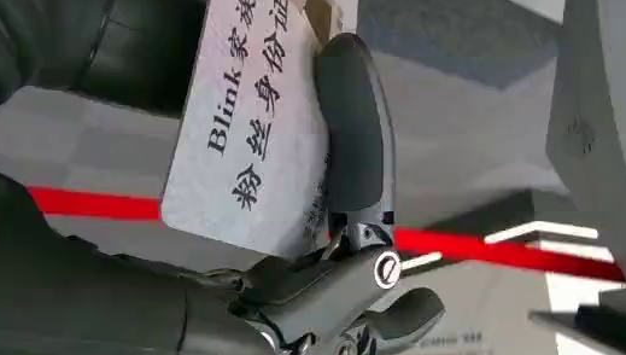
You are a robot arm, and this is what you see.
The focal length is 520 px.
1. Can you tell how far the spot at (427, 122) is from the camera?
Approx. 2319 mm
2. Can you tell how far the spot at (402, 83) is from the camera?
Approx. 1988 mm
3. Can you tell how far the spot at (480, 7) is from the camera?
Approx. 1569 mm
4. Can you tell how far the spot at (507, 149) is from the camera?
Approx. 2670 mm
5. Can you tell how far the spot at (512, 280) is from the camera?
Approx. 3252 mm
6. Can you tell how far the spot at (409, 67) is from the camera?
Approx. 1877 mm
